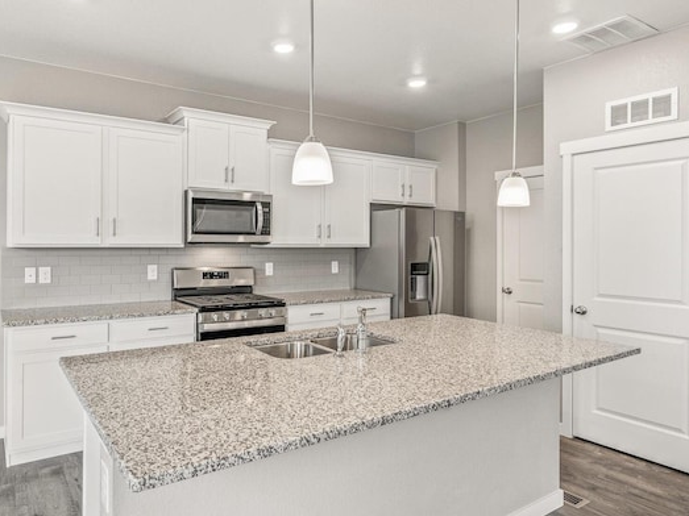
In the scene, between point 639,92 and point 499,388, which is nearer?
point 499,388

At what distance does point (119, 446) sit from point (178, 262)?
130 inches

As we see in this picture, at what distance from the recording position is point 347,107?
16.3 feet

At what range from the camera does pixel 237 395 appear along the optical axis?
167cm

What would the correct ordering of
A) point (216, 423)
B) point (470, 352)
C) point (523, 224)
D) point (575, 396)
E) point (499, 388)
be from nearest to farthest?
point (216, 423) < point (499, 388) < point (470, 352) < point (575, 396) < point (523, 224)

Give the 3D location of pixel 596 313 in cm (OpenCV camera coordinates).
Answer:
(172, 38, 349)

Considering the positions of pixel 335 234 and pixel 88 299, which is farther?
pixel 335 234

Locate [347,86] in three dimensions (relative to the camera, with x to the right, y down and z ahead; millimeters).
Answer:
(26, -1418, 4333)

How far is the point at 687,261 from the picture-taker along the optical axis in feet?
9.84

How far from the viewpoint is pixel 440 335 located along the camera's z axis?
2.73 meters

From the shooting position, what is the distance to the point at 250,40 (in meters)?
3.40

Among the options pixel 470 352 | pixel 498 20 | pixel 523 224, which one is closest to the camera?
pixel 470 352

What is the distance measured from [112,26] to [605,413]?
3.99m

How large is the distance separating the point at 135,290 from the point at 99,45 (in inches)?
70.5

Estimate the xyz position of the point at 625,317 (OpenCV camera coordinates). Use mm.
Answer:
(1832, 391, 3327)

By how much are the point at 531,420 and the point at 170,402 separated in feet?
5.70

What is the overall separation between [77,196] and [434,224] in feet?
9.67

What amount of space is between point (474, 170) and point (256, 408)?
4330 millimetres

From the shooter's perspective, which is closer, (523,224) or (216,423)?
(216,423)

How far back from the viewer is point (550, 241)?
3.77 m

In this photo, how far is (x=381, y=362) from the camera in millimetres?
2111

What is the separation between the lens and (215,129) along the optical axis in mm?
4154

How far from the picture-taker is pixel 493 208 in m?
5.11
